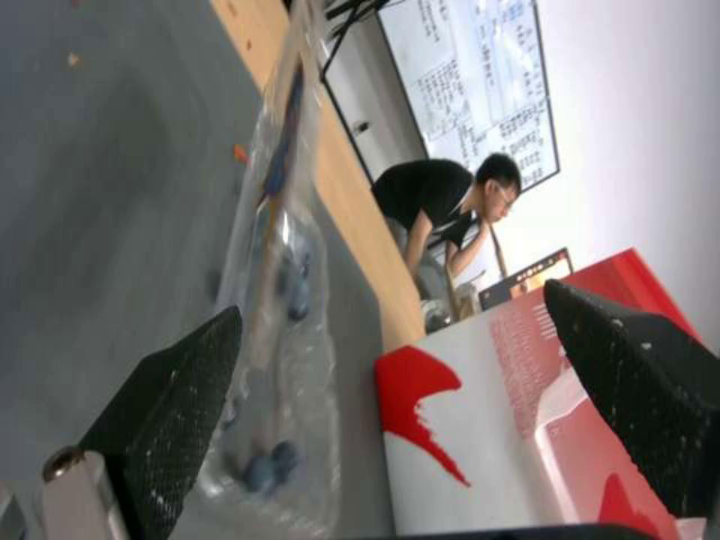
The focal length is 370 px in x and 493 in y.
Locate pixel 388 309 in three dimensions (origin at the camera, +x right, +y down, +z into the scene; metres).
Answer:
(0.046, 0.043, 0.581)

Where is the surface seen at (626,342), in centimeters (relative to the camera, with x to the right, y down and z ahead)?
(6.0, 1.2, 8.1)

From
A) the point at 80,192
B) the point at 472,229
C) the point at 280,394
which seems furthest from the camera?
the point at 472,229

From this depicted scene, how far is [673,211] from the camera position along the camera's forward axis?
3.02 m

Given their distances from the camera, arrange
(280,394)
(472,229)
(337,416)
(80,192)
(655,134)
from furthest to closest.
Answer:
(655,134) → (472,229) → (337,416) → (280,394) → (80,192)

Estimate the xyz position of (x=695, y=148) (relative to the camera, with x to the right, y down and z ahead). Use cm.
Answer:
(254.9, -71.1, 275.2)

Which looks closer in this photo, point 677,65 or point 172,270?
point 172,270

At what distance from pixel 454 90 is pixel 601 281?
241.5 centimetres

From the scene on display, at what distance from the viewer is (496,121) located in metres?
2.67

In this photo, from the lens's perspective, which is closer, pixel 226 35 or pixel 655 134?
pixel 226 35

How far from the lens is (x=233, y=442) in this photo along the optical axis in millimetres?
198

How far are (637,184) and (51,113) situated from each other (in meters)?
3.65

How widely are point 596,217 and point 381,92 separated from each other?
1.99 m

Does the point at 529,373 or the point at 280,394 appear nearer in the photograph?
the point at 280,394

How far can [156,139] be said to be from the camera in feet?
0.70

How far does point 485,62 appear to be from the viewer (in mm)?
2428

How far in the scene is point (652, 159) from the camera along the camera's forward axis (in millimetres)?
2800

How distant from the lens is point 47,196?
14.6 cm

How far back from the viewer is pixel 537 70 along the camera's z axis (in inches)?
97.55

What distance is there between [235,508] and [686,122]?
3605 mm

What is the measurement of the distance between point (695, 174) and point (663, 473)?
151.51 inches

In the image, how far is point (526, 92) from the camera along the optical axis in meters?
2.56

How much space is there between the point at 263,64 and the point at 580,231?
3407 millimetres
